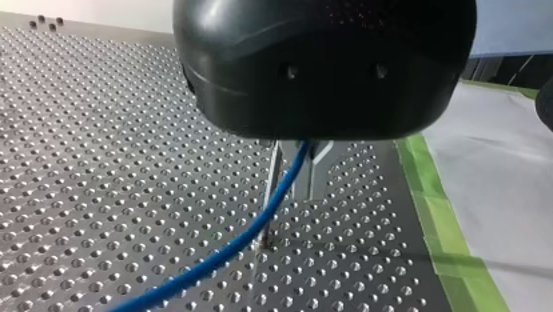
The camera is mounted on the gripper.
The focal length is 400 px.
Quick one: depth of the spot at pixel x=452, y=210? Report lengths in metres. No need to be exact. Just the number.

0.43

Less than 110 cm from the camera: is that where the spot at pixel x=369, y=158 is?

yes

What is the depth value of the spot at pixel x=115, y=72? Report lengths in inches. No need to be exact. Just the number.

22

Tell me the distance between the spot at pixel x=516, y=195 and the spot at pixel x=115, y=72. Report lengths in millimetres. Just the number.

539

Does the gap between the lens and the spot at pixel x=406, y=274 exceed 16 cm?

yes

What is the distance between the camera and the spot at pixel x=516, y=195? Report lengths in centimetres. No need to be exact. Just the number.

48

